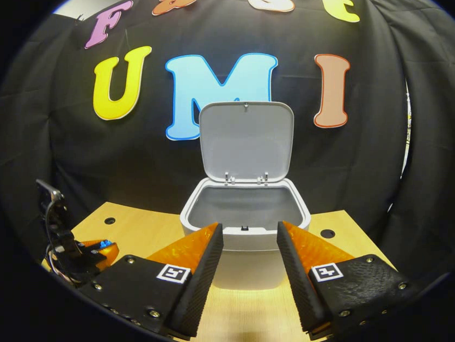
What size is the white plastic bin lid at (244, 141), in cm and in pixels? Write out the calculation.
Real size ≈ 18.8 cm
Opposite edges: (200, 140), (291, 143)
Size in pixels = √((291 − 200)² + (143 − 140)²) = 91 px
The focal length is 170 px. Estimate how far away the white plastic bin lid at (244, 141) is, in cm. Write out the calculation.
Distance from the camera = focal length × real size ÷ size in pixels = 170 × 18.8 ÷ 91 = 35.1 cm
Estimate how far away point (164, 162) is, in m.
0.54
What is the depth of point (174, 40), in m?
0.44
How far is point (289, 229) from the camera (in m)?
0.12
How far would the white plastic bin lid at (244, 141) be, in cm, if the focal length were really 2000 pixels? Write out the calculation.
Distance from the camera = focal length × real size ÷ size in pixels = 2000 × 18.8 ÷ 91 = 413.2 cm
